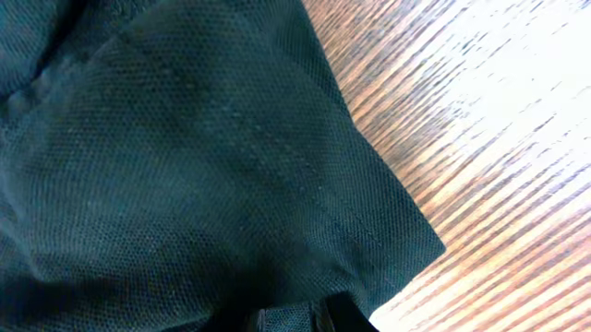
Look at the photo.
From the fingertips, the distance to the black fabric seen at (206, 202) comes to 38 mm.
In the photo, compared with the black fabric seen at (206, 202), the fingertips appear lower.
